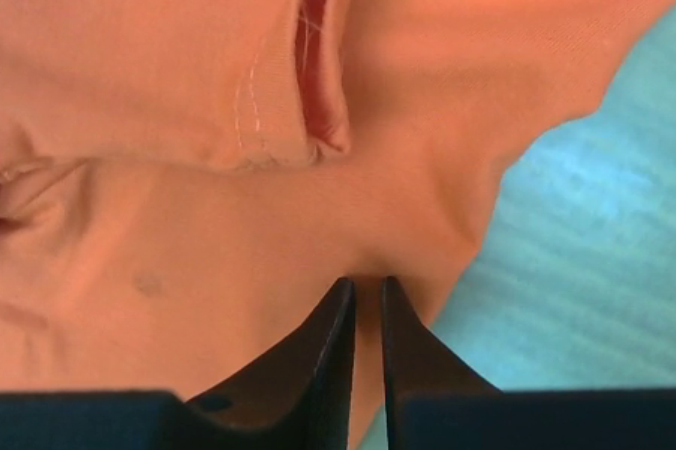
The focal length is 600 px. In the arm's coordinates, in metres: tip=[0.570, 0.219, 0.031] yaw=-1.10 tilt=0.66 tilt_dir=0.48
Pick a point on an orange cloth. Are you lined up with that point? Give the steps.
Orange cloth: at (216, 83)
Going straight down, the gripper lands at: (367, 290)
Offset right in the picture ≈ -0.032 m
Offset up in the picture ≈ 0.051 m
Picture right, in the arm's axes = (cos(yaw), sin(yaw)) = (cos(-1.10), sin(-1.10)) = (0.454, -0.891)
Picture up, in the arm's axes = (-sin(yaw), cos(yaw)) = (0.891, 0.454)
Move = offset right · picture right + offset up · picture up = -0.032 · (0.454, -0.891) + 0.051 · (0.891, 0.454) = (0.031, 0.052) m
New position = tip + move = (0.570, 0.219) + (0.031, 0.052) = (0.601, 0.271) m
Distance to move = √(0.031² + 0.052²) = 0.061 m
Lined up (within 0.02 m)? 0.061 ≥ 0.02, so no
